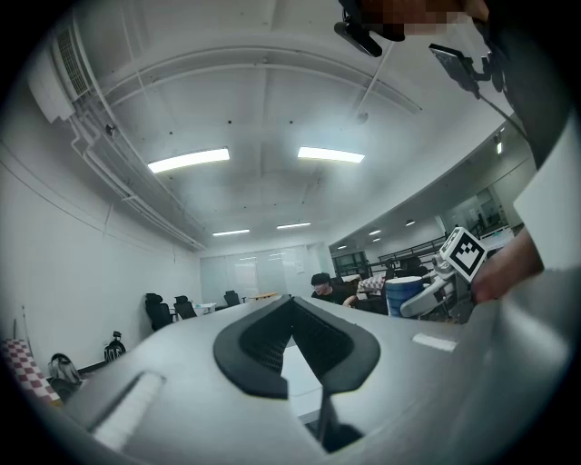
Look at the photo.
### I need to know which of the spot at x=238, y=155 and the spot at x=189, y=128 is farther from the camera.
the spot at x=238, y=155

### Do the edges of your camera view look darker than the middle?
Yes, the corners of the view fade to black around a rounded fisheye image.

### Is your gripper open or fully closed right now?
It is open, with a gap between the tips of the two jaws.

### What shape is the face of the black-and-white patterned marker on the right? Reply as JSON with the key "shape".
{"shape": "square"}

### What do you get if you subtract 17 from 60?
43

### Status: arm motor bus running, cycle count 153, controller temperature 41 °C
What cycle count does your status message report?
The reported cycle count is 153.

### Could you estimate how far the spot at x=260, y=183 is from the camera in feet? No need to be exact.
around 13 ft

